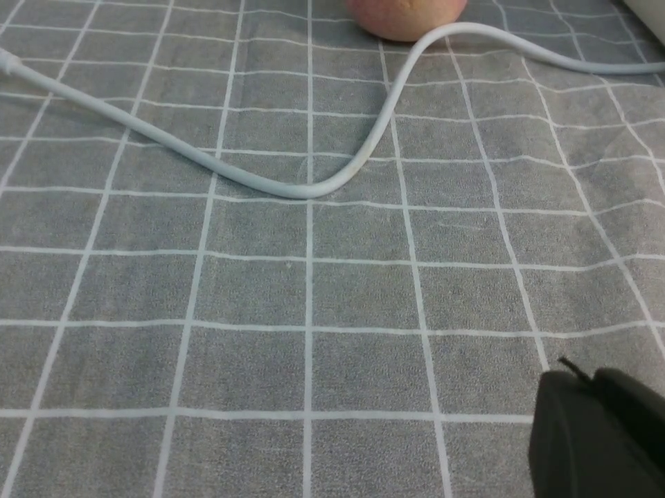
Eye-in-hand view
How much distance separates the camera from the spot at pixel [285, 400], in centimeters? 22.1 cm
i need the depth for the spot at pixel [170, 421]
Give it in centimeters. 21.1 cm
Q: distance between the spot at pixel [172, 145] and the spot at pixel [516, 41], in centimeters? 24.4 cm
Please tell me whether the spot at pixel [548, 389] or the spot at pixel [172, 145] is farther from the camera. the spot at pixel [172, 145]
